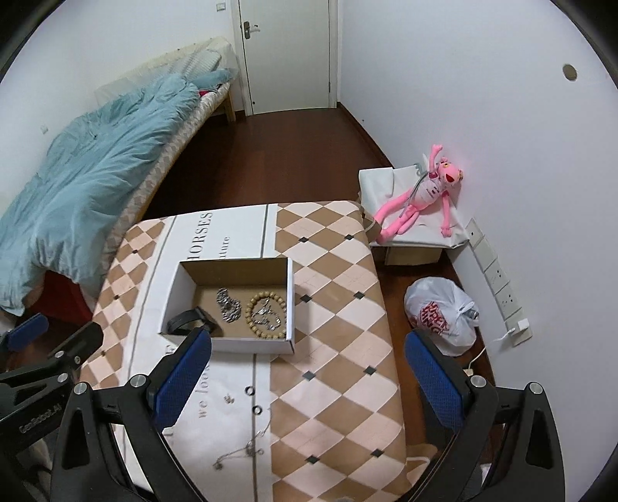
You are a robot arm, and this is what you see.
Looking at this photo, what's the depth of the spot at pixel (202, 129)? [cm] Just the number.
197.0
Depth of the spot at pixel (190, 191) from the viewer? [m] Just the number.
1.308
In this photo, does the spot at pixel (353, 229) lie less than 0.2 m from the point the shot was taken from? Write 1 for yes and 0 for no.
0
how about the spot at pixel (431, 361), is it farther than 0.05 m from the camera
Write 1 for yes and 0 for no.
1
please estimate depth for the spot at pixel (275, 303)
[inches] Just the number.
14.4
